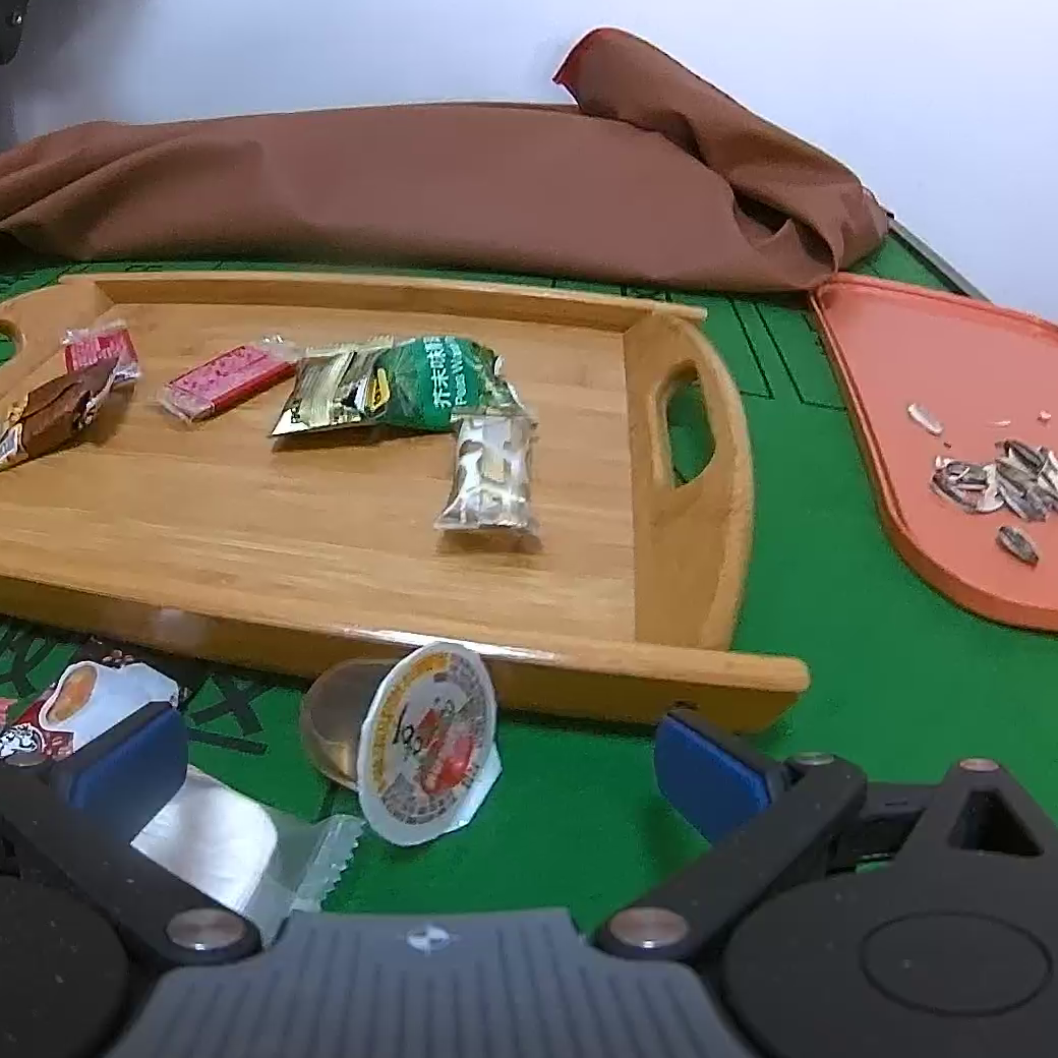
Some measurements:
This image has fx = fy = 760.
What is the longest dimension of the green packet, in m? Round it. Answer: Estimated 0.09 m.
